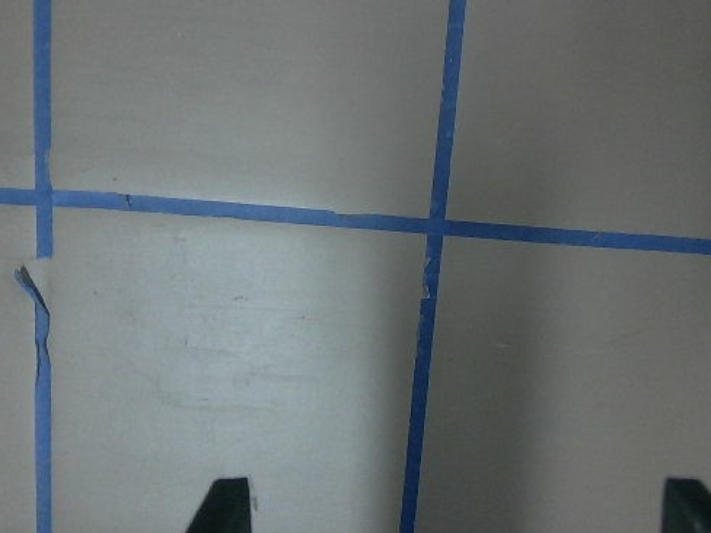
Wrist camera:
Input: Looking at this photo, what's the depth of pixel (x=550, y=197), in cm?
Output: Around 41.5 cm
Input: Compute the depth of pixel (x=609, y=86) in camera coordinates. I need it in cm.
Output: Around 40.0 cm
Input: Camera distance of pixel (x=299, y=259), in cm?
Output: Around 42.8 cm
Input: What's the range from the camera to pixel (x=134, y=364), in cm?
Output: Around 44.4 cm
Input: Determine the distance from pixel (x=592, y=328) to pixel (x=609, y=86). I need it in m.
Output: Around 0.153 m
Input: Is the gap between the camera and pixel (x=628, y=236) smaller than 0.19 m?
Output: No
